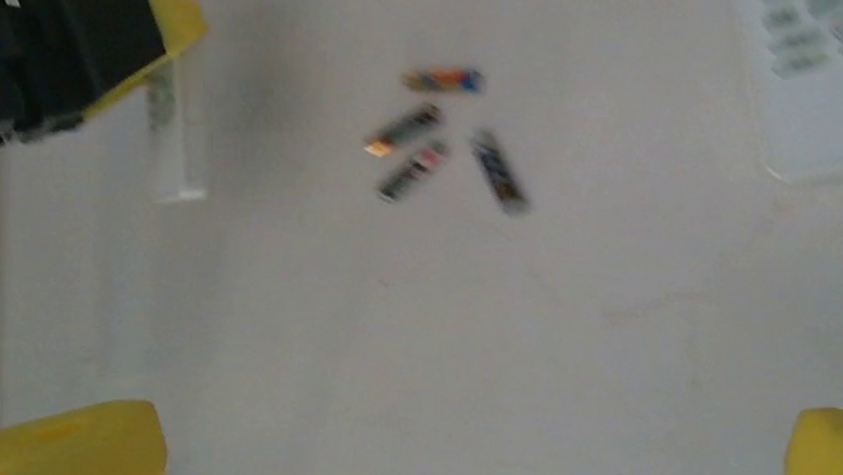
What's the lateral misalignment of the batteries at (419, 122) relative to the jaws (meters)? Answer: 0.028 left
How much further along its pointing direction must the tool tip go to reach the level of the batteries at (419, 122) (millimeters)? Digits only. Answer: 234
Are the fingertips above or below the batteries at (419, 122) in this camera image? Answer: below
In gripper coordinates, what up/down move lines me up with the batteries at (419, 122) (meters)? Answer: 0.032 down
